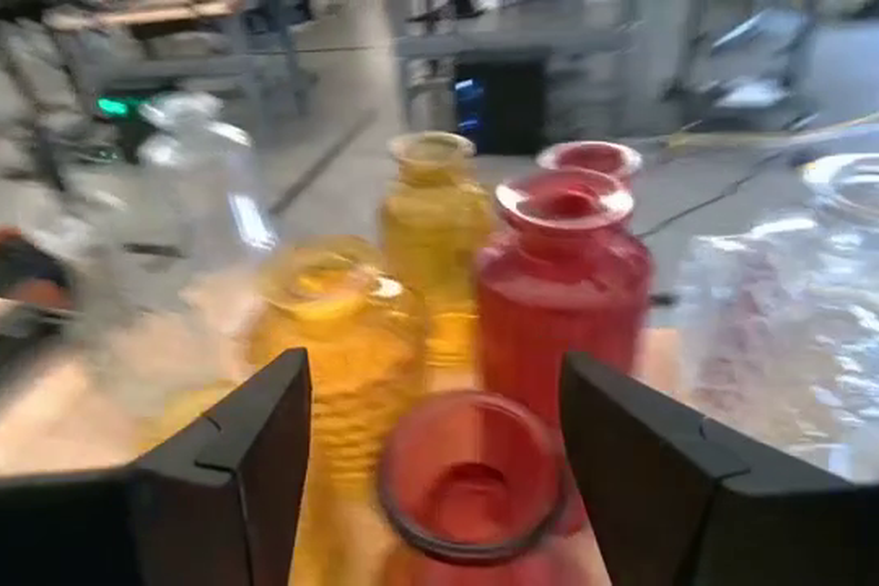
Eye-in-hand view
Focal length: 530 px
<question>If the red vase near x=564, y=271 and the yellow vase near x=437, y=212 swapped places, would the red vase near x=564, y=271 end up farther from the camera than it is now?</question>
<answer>Yes</answer>
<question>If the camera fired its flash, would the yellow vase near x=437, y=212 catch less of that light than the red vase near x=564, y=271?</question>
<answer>Yes</answer>
